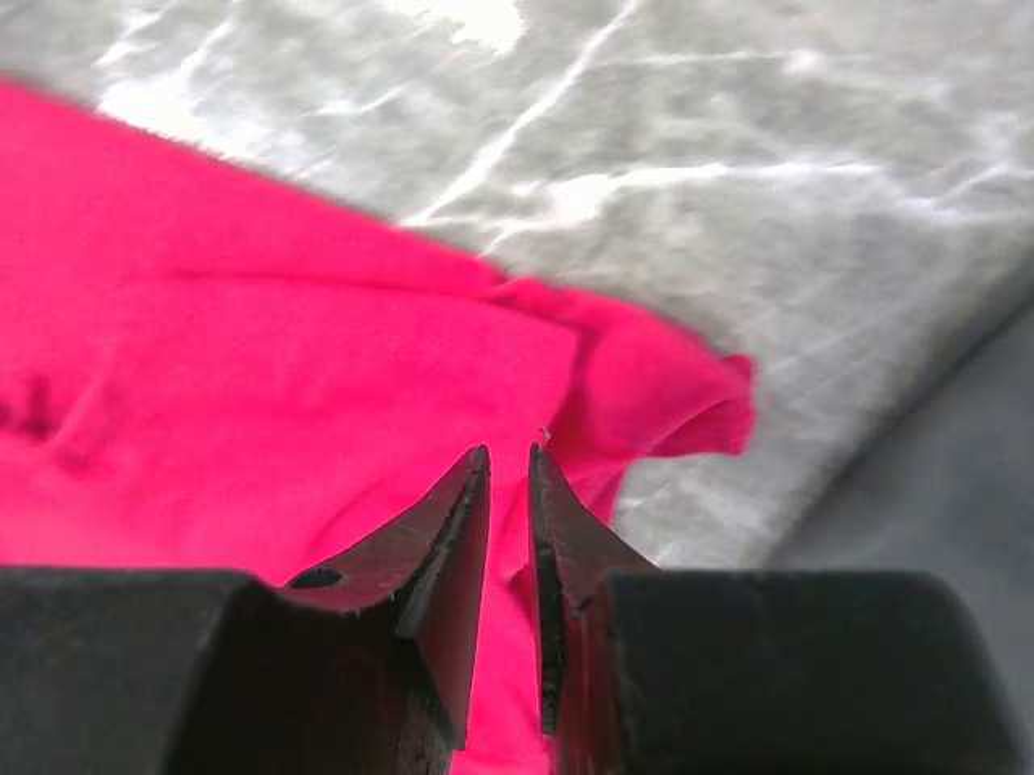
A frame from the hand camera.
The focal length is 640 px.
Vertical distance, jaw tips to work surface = 0.063 meters
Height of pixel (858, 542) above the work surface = 0.015 meters
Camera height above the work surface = 0.193 meters
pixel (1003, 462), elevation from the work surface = 0.019 meters
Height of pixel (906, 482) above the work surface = 0.016 meters
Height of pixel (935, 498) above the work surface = 0.017 meters
